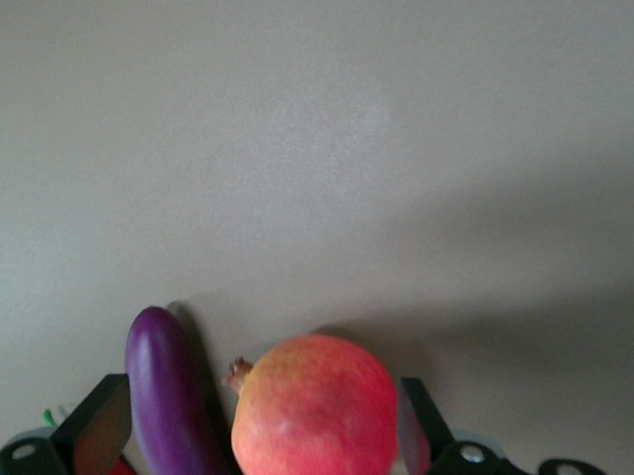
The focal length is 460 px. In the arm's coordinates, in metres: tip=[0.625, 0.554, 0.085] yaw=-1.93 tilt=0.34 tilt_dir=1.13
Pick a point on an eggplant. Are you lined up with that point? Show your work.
Eggplant: pixel (183, 454)
Going straight down, the gripper lands at: (285, 368)
Offset right in the image: about -0.064 m
Offset up in the image: about -0.063 m
Image right, in the arm's axes = (cos(yaw), sin(yaw)) = (cos(-1.93), sin(-1.93)) = (-0.352, -0.936)
Image up, in the arm's axes = (-sin(yaw), cos(yaw)) = (0.936, -0.352)
Move = offset right * image right + offset up * image up = -0.064 * (-0.352, -0.936) + (-0.063) * (0.936, -0.352) = (-0.036, 0.082) m
Target = tip + move = (0.625, 0.554) + (-0.036, 0.082) = (0.589, 0.636) m
Distance to move = sqrt((-0.036)^2 + 0.082^2) = 0.090 m
Lined up (within 0.02 m)? 0.090 >= 0.02, so no
